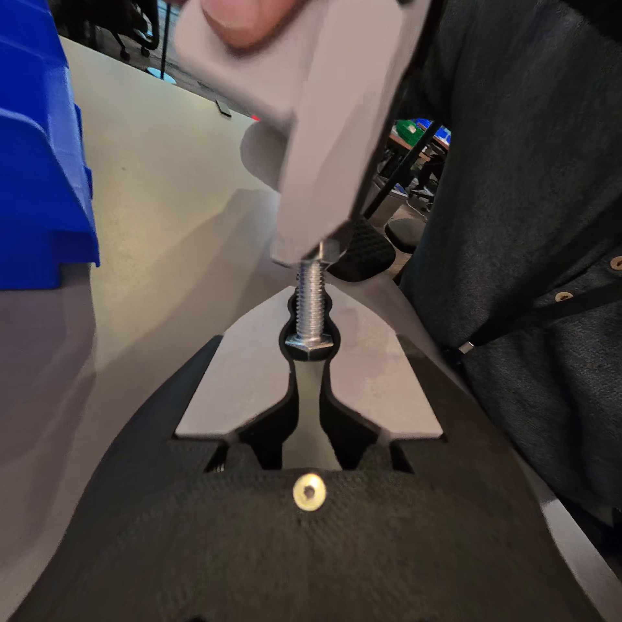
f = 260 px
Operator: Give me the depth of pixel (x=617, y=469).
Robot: 219 millimeters.
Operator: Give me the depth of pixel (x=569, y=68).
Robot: 208 millimeters.
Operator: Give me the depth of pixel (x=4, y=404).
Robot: 116 millimeters.
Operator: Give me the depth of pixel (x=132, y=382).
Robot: 145 millimeters.
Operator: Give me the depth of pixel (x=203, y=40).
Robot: 60 millimeters.
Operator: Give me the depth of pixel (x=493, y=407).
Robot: 283 millimeters.
